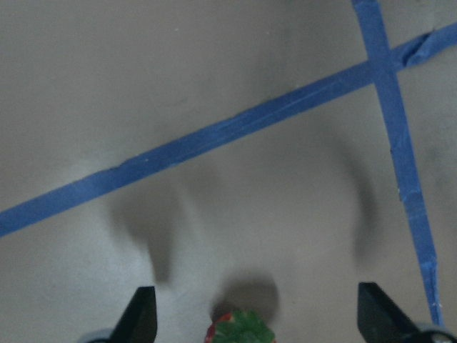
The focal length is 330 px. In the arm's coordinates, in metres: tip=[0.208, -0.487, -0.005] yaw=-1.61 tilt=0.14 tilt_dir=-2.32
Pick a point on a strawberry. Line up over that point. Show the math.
Strawberry: pixel (240, 326)
Spot straight below the gripper: (254, 292)
Error right in the image ≈ -0.009 m
Error up in the image ≈ -0.009 m
Image right, in the arm's axes = (cos(yaw), sin(yaw)) = (cos(-1.61), sin(-1.61)) = (-0.039, -0.999)
Image up, in the arm's axes = (-sin(yaw), cos(yaw)) = (0.999, -0.039)
Move = error right * image right + error up * image up = -0.009 * (-0.039, -0.999) + (-0.009) * (0.999, -0.039) = (-0.009, 0.009) m
Goal = tip + move = (0.208, -0.487) + (-0.009, 0.009) = (0.199, -0.478) m
Length of the move = sqrt((-0.009)^2 + 0.009^2) = 0.013 m
Already lined up (within 0.02 m)? 0.013 < 0.02, so yes
